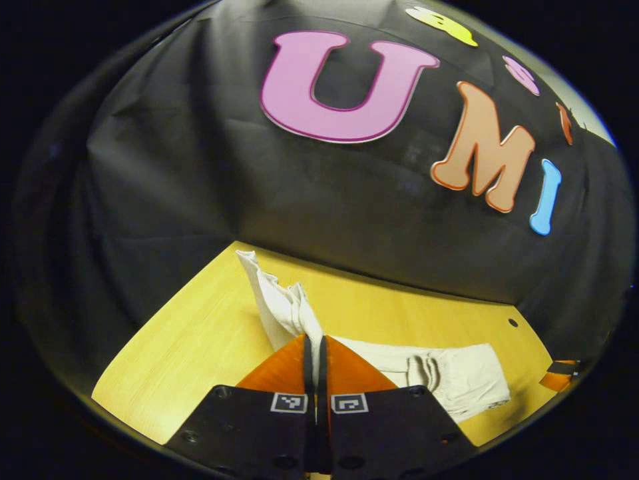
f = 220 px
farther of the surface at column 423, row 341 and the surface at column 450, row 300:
The surface at column 450, row 300.
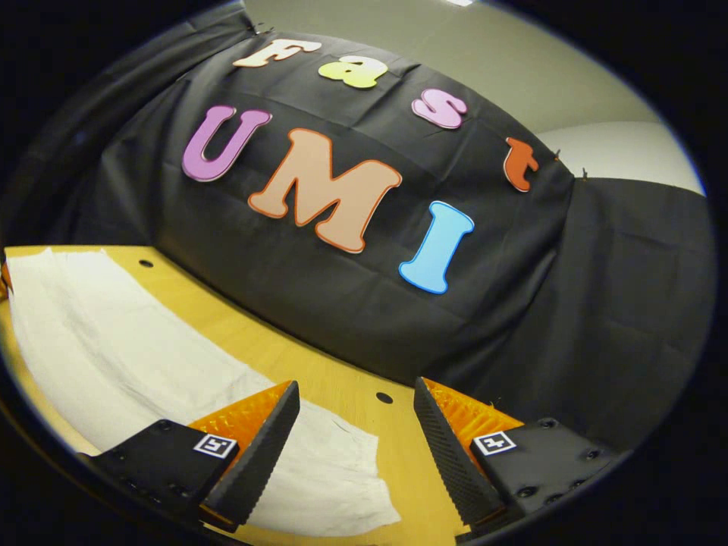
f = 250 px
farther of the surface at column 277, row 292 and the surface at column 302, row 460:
The surface at column 277, row 292.
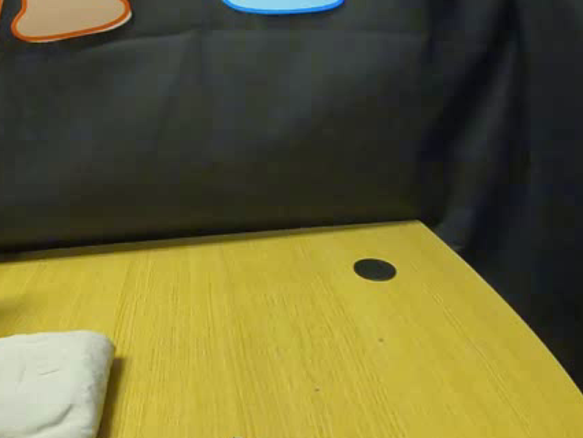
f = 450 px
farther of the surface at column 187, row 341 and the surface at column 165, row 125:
The surface at column 165, row 125.
